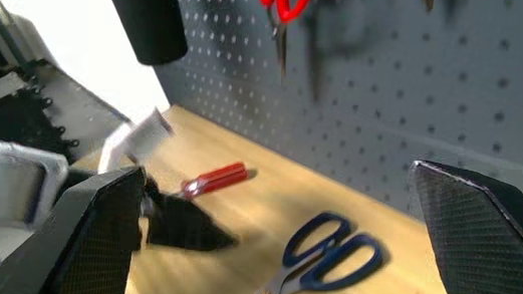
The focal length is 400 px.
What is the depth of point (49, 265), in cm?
6.1
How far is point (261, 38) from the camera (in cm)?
41.6
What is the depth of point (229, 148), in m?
0.58
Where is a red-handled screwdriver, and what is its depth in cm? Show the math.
Location: (216, 180)
Endpoints: (181, 191), (247, 169)
Size in pixels = √((247 − 181)² + (191 − 169)²) = 70 px
Real size ≈ 9.0 cm
Depth = focal length × real size ÷ size in pixels = 400 × 9.0 ÷ 70 = 51.4 cm
